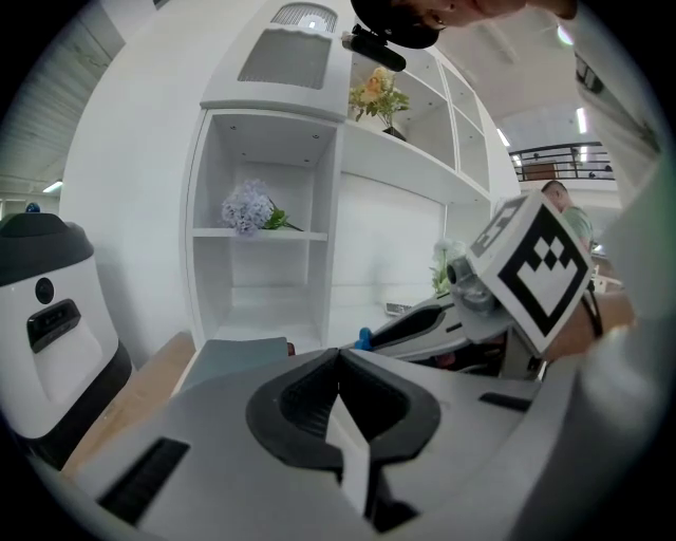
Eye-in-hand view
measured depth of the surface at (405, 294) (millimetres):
704
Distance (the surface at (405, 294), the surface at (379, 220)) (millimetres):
357
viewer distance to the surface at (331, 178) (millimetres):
298
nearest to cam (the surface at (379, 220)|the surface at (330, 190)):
surface at (330, 190)
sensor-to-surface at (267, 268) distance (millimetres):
507
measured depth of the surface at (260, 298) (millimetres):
502
